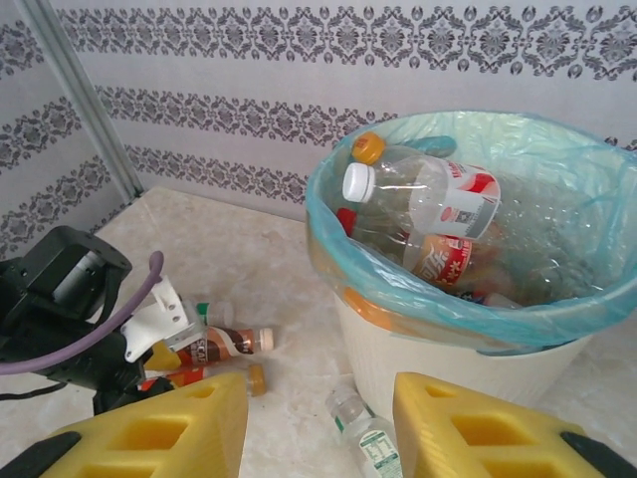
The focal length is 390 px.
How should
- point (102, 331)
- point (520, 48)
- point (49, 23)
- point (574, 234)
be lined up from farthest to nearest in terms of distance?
point (49, 23) → point (520, 48) → point (574, 234) → point (102, 331)

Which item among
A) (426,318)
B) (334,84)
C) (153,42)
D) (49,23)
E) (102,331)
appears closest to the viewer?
(426,318)

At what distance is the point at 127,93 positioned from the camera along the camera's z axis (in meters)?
0.754

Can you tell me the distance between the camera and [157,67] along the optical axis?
0.679 metres

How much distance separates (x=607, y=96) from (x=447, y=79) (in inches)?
6.87

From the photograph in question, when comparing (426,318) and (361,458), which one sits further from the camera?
(361,458)

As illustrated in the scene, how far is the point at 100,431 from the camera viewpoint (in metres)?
0.064

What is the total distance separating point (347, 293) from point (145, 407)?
20.6cm

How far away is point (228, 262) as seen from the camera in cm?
71.2

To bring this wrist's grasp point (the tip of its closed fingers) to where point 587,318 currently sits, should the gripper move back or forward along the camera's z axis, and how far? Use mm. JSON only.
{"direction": "forward", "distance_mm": 137}

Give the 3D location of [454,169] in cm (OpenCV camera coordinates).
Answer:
(11.3, -6.1, 32.4)

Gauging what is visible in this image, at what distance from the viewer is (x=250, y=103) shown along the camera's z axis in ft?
2.120

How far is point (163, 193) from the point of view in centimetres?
89.8

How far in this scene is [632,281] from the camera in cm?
24.4

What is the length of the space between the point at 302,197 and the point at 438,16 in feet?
1.253

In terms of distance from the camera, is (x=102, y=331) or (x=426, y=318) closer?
(x=426, y=318)

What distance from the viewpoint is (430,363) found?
28.6cm

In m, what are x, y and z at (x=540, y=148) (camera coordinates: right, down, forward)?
(0.220, -0.093, 0.385)

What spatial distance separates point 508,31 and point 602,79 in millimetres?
114

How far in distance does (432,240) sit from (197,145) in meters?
0.571

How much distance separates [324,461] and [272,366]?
14.5 cm

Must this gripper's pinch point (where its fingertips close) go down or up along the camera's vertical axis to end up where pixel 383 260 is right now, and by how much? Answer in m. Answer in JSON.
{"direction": "up", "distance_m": 0.024}

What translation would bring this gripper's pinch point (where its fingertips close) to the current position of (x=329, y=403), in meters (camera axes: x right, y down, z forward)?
(0.014, 0.168, 0.400)

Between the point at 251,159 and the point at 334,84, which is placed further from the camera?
the point at 251,159

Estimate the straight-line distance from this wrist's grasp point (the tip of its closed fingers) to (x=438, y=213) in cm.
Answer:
26.0

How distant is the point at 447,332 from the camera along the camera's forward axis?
242 mm

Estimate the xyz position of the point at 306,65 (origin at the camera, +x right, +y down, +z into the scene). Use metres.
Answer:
(-0.018, -0.255, 0.560)
